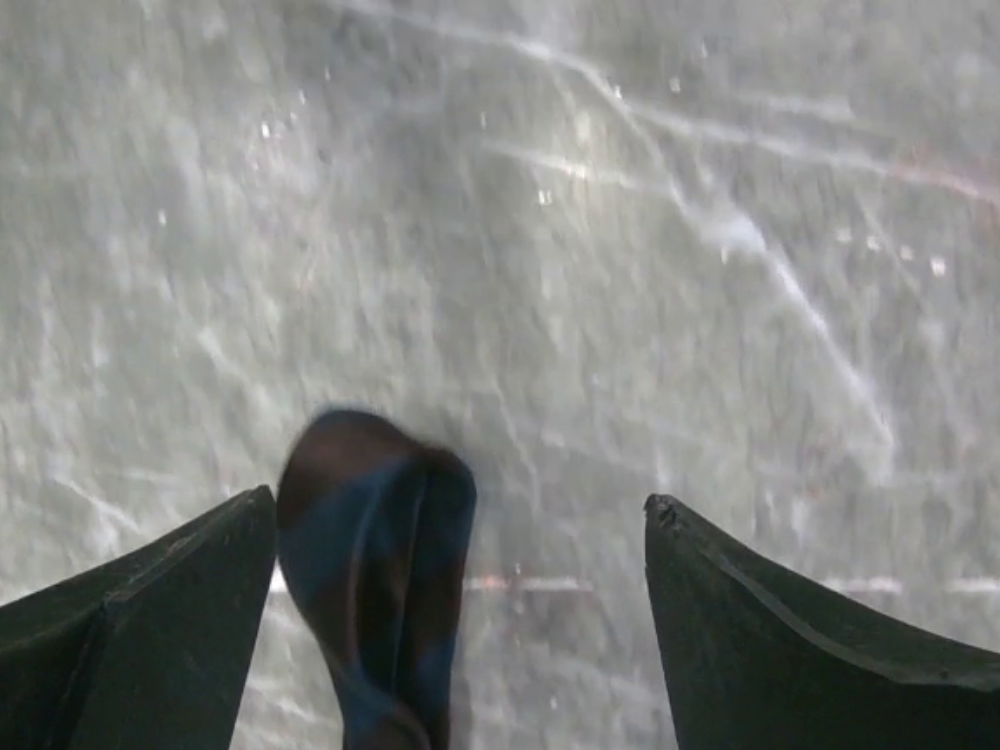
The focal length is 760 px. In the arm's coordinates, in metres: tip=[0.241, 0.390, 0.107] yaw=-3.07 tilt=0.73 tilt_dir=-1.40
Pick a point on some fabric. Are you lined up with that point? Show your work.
Fabric: pixel (376, 491)
Going straight down, the gripper lands at: (497, 430)
Error right in the picture ≈ -0.030 m
Error up in the picture ≈ -0.010 m
Picture right, in the arm's axes = (cos(yaw), sin(yaw)) = (cos(-3.07), sin(-3.07)) = (-0.997, -0.072)
Picture up, in the arm's axes = (-sin(yaw), cos(yaw)) = (0.072, -0.997)
Move = error right × picture right + error up × picture up = -0.030 × (-0.997, -0.072) + (-0.010) × (0.072, -0.997) = (0.029, 0.012) m
Goal = tip + move = (0.241, 0.390) + (0.029, 0.012) = (0.270, 0.402) m
Length of the move = √(0.029² + 0.012²) = 0.031 m
Lined up (within 0.02 m)? 0.031 ≥ 0.02, so no
